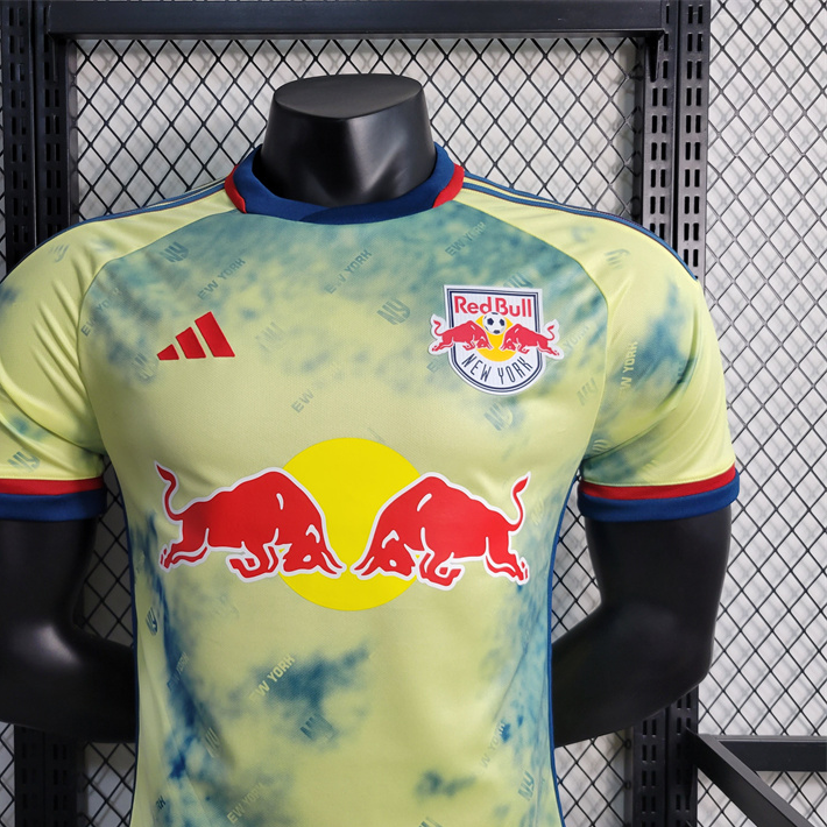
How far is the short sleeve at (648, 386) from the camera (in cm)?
68.0
